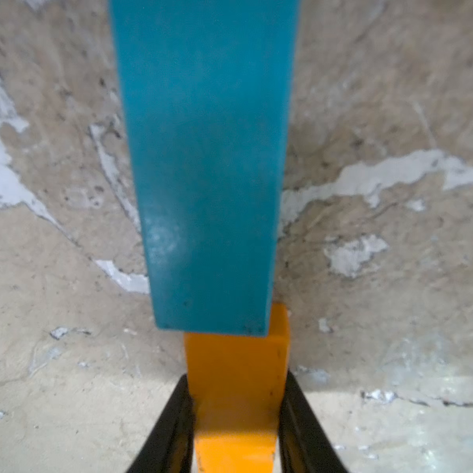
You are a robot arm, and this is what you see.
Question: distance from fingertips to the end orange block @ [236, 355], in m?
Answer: 0.030 meters.

